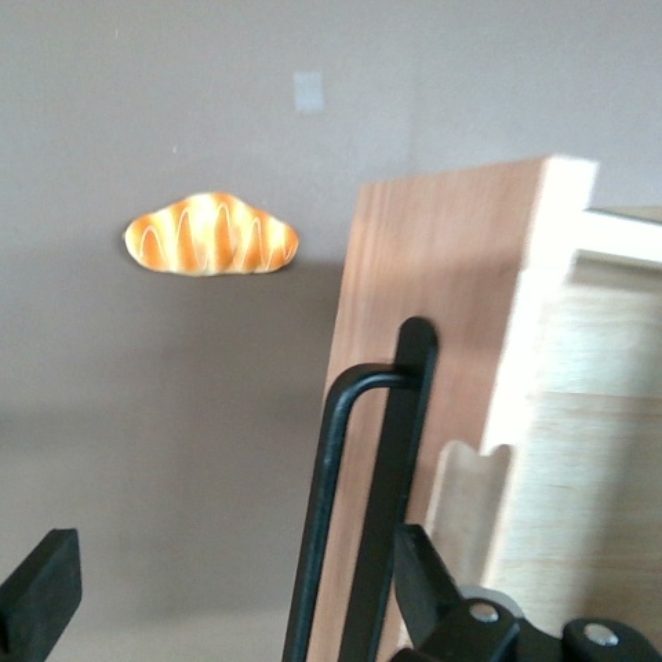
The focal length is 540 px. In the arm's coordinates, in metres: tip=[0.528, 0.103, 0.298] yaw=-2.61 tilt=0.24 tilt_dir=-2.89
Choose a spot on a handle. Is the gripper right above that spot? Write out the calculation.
Handle: at (371, 483)
Going straight down, the gripper lands at: (175, 323)
Gap right in the picture ~ 0.064 m
Gap up in the picture ~ -0.020 m
Picture right, in the arm's axes = (cos(yaw), sin(yaw)) = (cos(-2.61), sin(-2.61)) = (-0.862, -0.507)
Picture up, in the arm's axes = (-sin(yaw), cos(yaw)) = (0.507, -0.862)
Move = gap right * picture right + gap up * picture up = 0.064 * (-0.862, -0.507) + (-0.020) * (0.507, -0.862) = (-0.065, -0.015) m
Goal = tip + move = (0.528, 0.103) + (-0.065, -0.015) = (0.463, 0.088) m
Distance to move = sqrt((-0.065)**2 + (-0.015)**2) = 0.067 m
Lined up (within 0.02 m)? 0.067 >= 0.02, so no
